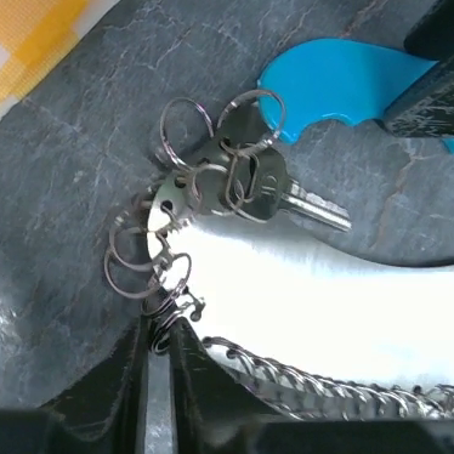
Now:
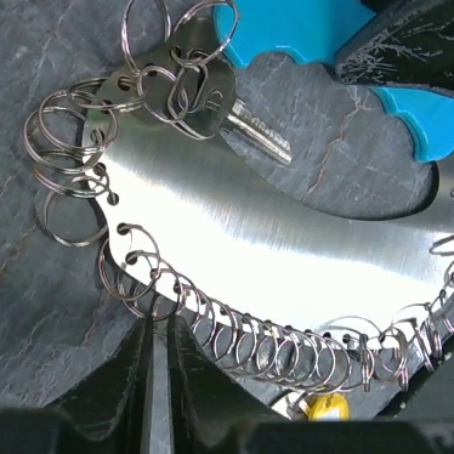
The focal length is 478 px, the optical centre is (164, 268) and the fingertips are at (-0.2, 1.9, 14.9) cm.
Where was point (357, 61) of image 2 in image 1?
[406, 120]
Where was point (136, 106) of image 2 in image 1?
[194, 203]
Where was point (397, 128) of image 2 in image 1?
out of view
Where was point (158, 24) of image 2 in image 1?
[199, 124]
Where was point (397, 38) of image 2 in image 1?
[443, 100]
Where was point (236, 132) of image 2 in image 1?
[293, 210]
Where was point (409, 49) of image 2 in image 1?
out of view
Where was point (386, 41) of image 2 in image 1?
[432, 104]
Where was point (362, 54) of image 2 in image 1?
[410, 114]
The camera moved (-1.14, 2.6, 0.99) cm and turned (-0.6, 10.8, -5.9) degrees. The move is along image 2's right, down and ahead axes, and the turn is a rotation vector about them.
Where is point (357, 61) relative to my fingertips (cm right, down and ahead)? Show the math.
Match in image 1: (406, 120)
Lens distortion: small
With the camera's turn undone = (406, 120) rotated by (0.6, -10.8, 5.9) degrees = (315, 145)
Shift in y = 145 - 61 = 84 px
Pixels from centre = 145 - 268 = -123 px
Depth = (focal length * move down - pixels from centre * move ahead) / shift = (478 * 2.6 - (-123) * 0.99) / 84 = (1242.8 - (-121.77)) / 84 = 1364.57 / 84 = 16.2 cm
Right of the camera = (x - centre x) * depth / focal length = (357 - 164) * 16.2 / 478 = 6.5 cm
Down from the camera = (y - centre y) * depth / focal length = (61 - 268) * 16.2 / 478 = -7.0 cm
From the fingertips = (right, down, depth) - fingertips = (6.5, -7.0, 16.2) - (-0.2, 1.9, 14.9) = (6.7, -8.9, 1.3) cm
Between the fingers? no
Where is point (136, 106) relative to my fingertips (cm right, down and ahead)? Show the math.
Match in image 1: (194, 203)
Lens distortion: small
With the camera's turn undone = (194, 203) rotated by (0.6, -10.8, 5.9) degrees = (111, 196)
Shift in y = 196 - 106 = 90 px
Pixels from centre = 196 - 268 = -72 px
Depth = (focal length * move down - pixels from centre * move ahead) / shift = (478 * 2.6 - (-72) * 0.99) / 90 = (1242.8 - (-71.28)) / 90 = 1314.08 / 90 = 14.6 cm
Right of the camera = (x - centre x) * depth / focal length = (136 - 164) * 14.6 / 478 = -0.9 cm
Down from the camera = (y - centre y) * depth / focal length = (106 - 268) * 14.6 / 478 = -4.9 cm
From the fingertips = (right, down, depth) - fingertips = (-0.9, -4.9, 14.6) - (-0.2, 1.9, 14.9) = (-0.7, -6.8, -0.3) cm
Between the fingers? no
